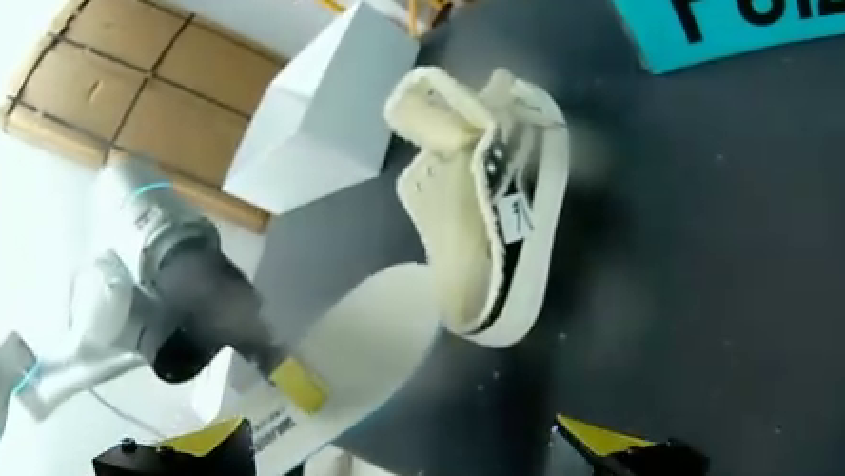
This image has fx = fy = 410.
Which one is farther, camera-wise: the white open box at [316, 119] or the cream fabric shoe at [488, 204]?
The white open box is the more distant one.
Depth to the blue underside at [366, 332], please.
It's 30 centimeters away.
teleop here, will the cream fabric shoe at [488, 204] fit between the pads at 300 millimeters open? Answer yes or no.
Yes.
